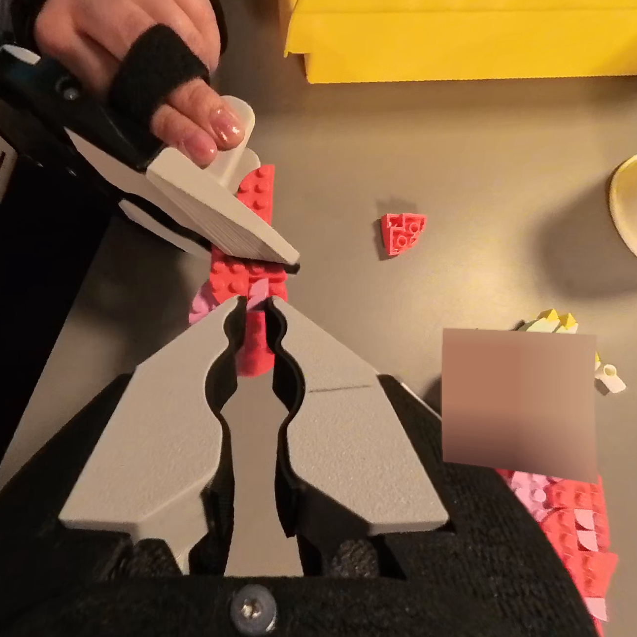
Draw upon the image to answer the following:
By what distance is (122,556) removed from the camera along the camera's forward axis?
0.055 m

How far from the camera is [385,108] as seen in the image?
27.0 centimetres

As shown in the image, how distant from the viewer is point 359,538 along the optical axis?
0.209 ft

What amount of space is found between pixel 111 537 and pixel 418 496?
0.168ft

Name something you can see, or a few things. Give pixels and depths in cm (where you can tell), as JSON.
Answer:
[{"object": "small pink tile", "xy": [257, 291]}, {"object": "red-and-pink build", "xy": [572, 528], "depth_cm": 17.7}, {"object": "red plate assembly", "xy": [234, 272], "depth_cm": 15.8}, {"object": "loose red wedge plate", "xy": [403, 233], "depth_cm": 24.3}, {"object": "table", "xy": [398, 128], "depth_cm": 26.8}]

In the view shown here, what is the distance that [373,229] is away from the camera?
24.7 cm

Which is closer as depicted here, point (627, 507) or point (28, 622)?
point (28, 622)

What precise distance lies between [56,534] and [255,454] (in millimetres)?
150

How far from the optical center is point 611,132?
0.297 m

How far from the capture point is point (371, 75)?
0.263m

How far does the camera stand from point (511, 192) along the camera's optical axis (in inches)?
10.67

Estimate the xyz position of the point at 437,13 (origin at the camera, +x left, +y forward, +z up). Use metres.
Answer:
(-0.057, 0.226, 0.156)

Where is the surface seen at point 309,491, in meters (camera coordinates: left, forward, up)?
(0.002, 0.068, -0.031)

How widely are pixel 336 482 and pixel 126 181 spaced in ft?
0.465

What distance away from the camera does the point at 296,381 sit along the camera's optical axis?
96mm

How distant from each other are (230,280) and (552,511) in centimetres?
16.5

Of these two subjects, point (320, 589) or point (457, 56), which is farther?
point (457, 56)

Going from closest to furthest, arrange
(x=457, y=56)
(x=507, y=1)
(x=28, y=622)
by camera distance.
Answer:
(x=28, y=622)
(x=507, y=1)
(x=457, y=56)
